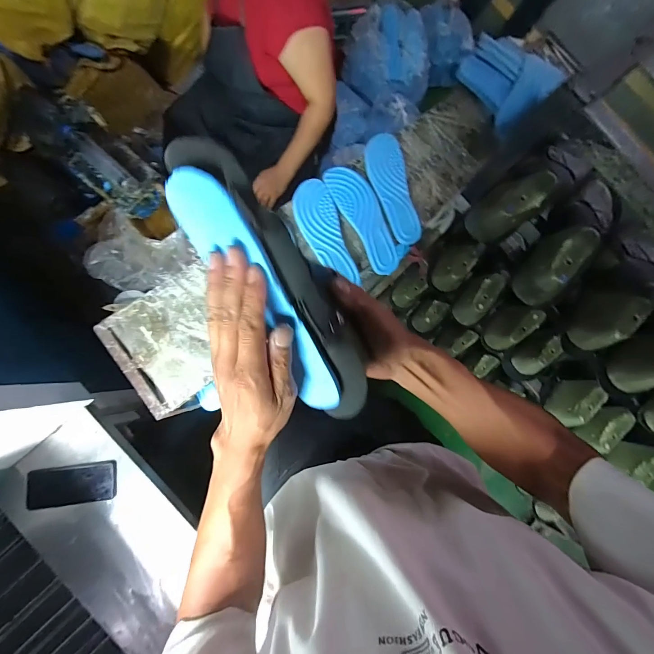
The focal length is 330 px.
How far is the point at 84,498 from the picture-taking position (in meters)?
0.665

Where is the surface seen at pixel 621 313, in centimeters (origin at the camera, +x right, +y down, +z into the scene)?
(43.0, -1.9, 47.9)

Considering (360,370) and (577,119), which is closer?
(360,370)

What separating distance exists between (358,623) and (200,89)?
130.5 cm

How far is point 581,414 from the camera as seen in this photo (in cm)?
70.4

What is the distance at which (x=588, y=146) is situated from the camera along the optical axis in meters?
0.361

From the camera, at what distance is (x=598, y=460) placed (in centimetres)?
29.5

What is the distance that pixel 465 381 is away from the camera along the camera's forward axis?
1.193 ft

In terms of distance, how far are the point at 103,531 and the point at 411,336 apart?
74.4cm

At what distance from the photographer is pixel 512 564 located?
24.3cm

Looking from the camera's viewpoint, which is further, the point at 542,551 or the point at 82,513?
the point at 82,513

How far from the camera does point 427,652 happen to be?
0.698 feet

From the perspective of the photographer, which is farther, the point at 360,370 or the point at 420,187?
the point at 420,187

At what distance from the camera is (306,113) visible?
0.941 m

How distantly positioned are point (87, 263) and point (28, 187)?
335 mm

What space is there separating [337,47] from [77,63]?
1.011 meters

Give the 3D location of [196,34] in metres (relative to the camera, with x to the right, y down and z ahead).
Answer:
(-0.583, -1.305, 1.464)

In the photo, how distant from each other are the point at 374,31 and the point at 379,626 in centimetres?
187.0

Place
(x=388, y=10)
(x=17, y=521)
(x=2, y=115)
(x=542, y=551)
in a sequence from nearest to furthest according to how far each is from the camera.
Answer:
1. (x=542, y=551)
2. (x=17, y=521)
3. (x=2, y=115)
4. (x=388, y=10)

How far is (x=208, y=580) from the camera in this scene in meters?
0.337

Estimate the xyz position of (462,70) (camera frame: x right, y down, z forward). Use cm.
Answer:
(29.1, -54.8, 70.3)

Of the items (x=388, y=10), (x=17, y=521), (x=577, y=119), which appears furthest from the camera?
(x=388, y=10)

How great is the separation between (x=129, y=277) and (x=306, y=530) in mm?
804
